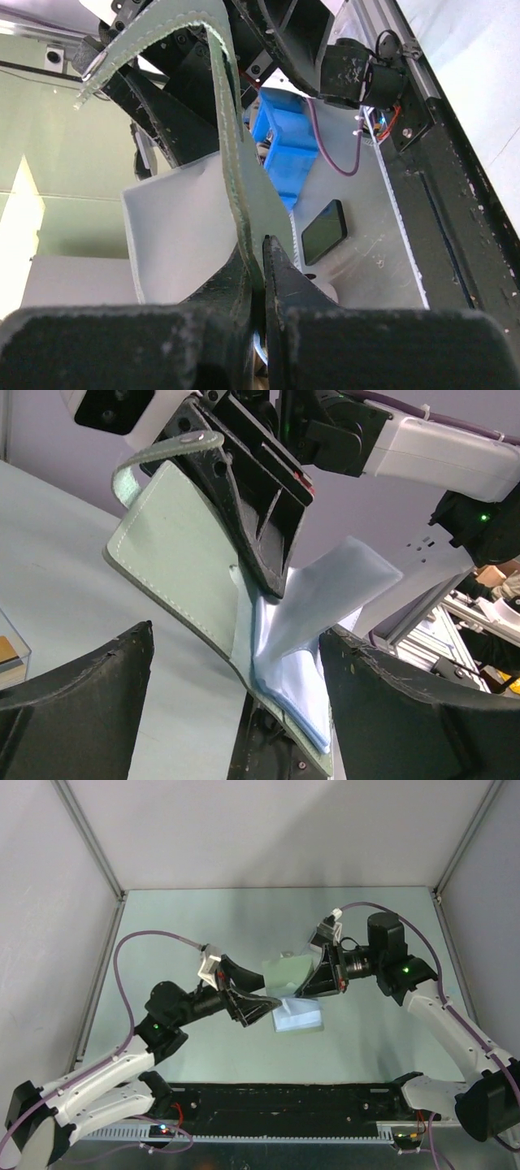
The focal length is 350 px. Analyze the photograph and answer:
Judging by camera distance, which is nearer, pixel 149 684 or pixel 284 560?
pixel 284 560

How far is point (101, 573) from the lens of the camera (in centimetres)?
59.9

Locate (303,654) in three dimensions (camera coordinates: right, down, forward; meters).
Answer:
(0.021, 0.034, 0.173)

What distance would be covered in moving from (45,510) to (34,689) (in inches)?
28.23

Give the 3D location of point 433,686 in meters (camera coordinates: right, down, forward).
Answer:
(0.040, 0.023, 0.082)

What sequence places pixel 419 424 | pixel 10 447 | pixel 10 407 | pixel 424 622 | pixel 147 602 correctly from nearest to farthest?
pixel 419 424 < pixel 147 602 < pixel 10 407 < pixel 10 447 < pixel 424 622

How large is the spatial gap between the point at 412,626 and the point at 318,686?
2.421 ft

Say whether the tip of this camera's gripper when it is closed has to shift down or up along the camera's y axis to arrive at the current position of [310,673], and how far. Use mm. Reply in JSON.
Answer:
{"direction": "down", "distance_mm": 24}

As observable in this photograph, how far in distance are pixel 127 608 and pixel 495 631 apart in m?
1.271

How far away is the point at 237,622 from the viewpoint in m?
0.153

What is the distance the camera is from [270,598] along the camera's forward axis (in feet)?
0.611

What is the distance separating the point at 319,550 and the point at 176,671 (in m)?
0.429

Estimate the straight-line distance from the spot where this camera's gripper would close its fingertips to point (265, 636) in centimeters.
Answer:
2.0

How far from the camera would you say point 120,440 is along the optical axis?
72.3 cm

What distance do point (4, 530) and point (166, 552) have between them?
601 millimetres

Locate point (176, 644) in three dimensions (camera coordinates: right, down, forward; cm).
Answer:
(-13.5, 9.6, 55.3)

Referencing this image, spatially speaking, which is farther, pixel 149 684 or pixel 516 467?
pixel 149 684

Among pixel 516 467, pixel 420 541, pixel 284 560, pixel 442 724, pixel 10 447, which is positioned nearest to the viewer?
pixel 442 724

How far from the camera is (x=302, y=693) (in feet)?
0.527

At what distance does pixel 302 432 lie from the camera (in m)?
0.283

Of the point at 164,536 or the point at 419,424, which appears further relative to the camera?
the point at 419,424

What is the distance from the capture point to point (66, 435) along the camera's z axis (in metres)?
0.733

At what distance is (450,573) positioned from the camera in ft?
1.449

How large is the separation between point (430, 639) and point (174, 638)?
0.740m

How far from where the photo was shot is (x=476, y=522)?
40.9 cm

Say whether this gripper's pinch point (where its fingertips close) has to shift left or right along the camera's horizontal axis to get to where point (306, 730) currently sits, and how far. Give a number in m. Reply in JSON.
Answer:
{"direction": "right", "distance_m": 0.032}

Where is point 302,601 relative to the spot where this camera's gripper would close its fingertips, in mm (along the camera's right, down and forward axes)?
(31, -11, 26)
